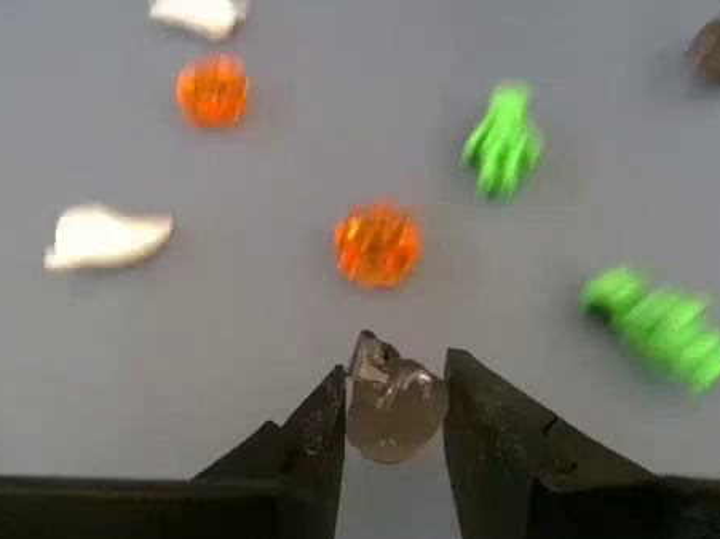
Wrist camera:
3D distance between the translucent orange plastic pumpkin at 377,236 and the green skeleton at 505,142: 49 mm
the translucent orange plastic pumpkin at 377,236 width: 24 mm
